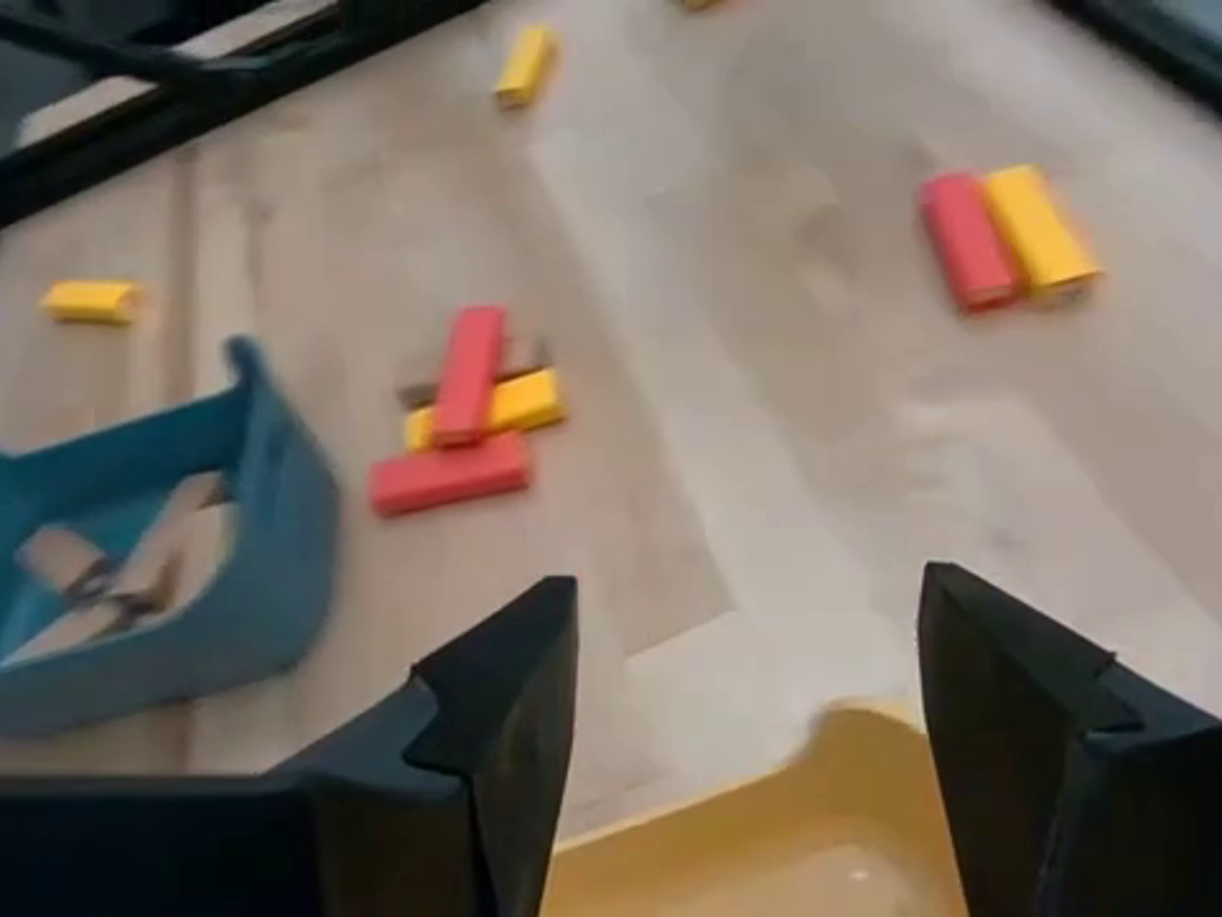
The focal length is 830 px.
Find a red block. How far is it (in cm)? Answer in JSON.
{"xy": [446, 475], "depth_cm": 37.0}
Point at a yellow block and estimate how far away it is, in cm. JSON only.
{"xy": [1057, 263], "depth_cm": 34.1}
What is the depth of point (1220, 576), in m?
0.273
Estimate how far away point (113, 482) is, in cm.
41.7
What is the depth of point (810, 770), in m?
0.230
